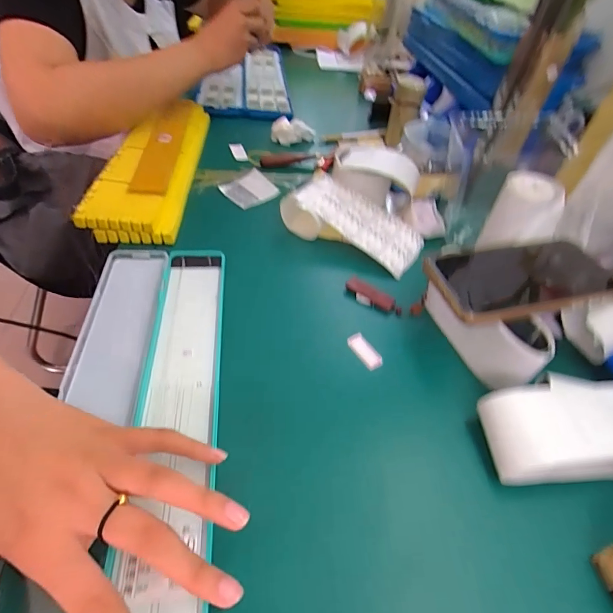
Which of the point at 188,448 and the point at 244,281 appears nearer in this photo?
the point at 188,448

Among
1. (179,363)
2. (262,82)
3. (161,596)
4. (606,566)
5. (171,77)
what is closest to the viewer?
(161,596)

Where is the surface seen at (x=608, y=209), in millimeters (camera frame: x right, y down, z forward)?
(292, -94, 378)

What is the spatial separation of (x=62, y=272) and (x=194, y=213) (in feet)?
1.35

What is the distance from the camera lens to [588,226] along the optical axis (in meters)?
0.38

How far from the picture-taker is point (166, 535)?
20.1cm

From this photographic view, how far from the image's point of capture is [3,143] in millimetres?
737

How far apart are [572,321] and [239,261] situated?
1.201 feet

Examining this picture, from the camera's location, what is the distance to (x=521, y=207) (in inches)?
14.94

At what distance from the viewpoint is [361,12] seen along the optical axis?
111.4 centimetres

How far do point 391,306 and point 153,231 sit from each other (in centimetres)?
25.8

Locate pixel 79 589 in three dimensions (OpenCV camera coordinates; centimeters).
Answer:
(-10.9, 13.6, 18.9)

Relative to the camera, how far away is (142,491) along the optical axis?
8.27 inches

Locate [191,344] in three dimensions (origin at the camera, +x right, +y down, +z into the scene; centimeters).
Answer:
(-11.8, 4.0, 40.3)

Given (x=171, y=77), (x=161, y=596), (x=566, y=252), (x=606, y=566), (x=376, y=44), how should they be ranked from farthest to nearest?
(x=376, y=44)
(x=171, y=77)
(x=566, y=252)
(x=606, y=566)
(x=161, y=596)

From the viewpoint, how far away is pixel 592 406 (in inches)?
11.27

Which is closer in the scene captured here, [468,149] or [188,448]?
[188,448]

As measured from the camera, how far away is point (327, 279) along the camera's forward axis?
471 mm

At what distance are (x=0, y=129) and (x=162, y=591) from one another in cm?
86.4

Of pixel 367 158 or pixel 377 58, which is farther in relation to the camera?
pixel 377 58

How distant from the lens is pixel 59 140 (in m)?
0.49

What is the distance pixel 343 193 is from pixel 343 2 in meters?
0.96

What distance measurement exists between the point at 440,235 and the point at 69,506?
1.438 feet
